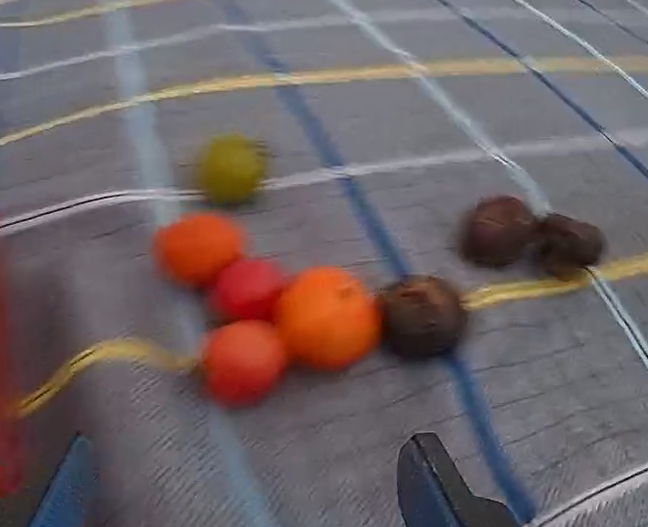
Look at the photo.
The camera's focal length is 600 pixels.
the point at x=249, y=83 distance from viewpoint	41 cm
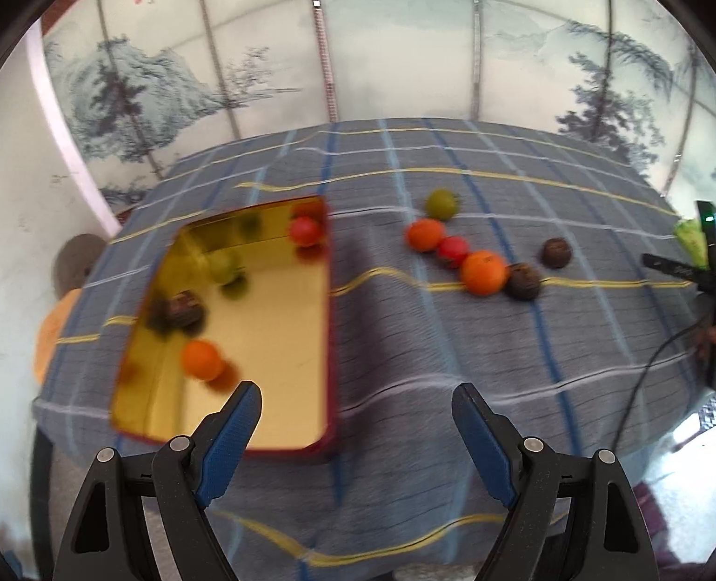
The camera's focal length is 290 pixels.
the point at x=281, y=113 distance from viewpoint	90 cm
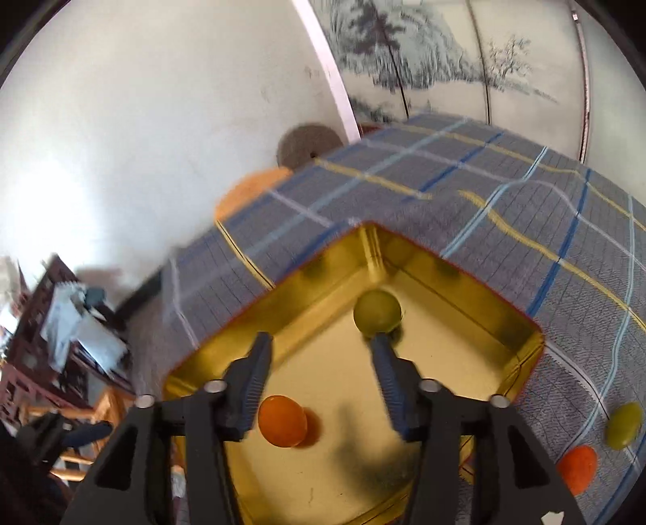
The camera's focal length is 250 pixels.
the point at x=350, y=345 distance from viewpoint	20 cm
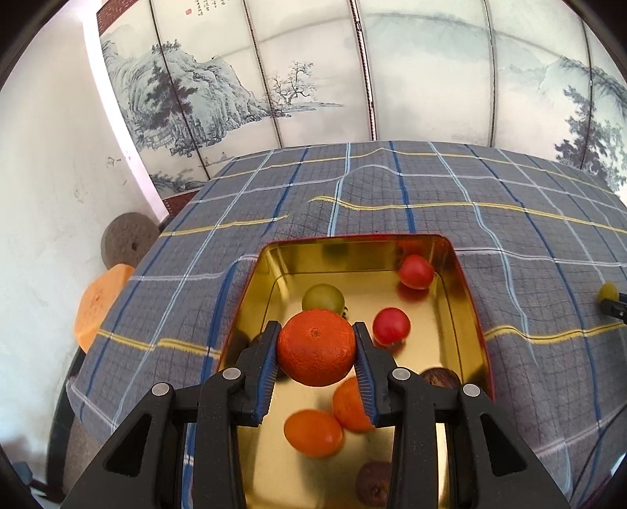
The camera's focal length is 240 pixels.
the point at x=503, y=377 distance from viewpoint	12 cm
